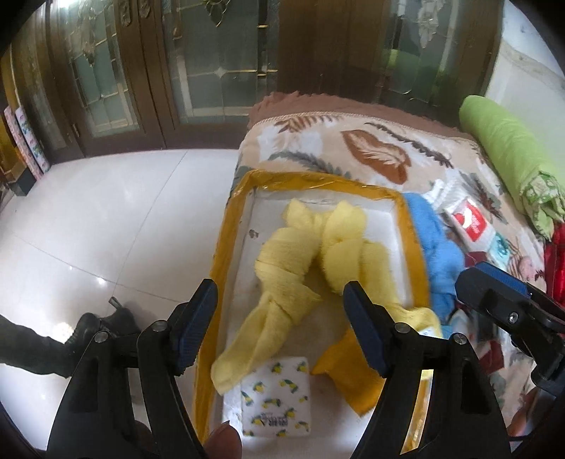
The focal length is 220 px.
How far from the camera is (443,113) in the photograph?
70.4 centimetres

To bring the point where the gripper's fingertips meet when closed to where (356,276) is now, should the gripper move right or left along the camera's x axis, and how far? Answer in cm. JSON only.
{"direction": "right", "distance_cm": 6.0}

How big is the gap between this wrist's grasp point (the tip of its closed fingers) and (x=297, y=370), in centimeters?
7.4

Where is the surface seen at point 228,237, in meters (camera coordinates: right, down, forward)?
(-0.045, 0.006, 0.188)

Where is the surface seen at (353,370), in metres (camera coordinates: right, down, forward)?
(0.056, 0.106, 0.135)

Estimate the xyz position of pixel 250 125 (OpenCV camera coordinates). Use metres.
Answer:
(-0.067, -0.242, 0.457)

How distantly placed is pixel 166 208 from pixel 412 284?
34.68 inches

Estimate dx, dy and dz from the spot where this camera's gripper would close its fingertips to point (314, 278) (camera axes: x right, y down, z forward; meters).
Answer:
(0.033, 0.009, 0.071)

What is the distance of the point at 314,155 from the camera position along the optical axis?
1.050 ft

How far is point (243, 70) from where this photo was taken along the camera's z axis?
724 mm

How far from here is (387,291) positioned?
15.9cm

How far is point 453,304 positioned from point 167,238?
82.0 cm

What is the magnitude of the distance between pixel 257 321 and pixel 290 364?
45 mm

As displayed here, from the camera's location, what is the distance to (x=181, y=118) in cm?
91.6

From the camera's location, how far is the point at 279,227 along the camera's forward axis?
0.774 ft

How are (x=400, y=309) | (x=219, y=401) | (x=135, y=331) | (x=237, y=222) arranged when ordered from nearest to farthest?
(x=219, y=401)
(x=400, y=309)
(x=237, y=222)
(x=135, y=331)

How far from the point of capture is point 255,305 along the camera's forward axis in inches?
7.50

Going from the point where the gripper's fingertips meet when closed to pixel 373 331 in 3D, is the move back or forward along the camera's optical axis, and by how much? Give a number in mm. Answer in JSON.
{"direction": "back", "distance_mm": 57}

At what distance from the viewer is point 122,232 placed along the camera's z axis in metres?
0.733

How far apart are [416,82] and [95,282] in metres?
1.551

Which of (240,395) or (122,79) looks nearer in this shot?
(240,395)

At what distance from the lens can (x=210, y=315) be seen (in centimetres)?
9.7

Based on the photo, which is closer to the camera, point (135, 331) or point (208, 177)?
point (135, 331)

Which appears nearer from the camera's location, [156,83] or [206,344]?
[206,344]

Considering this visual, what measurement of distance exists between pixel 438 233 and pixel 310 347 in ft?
0.574

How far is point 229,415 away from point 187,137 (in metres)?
1.179

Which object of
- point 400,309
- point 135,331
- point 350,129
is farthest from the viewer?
point 135,331
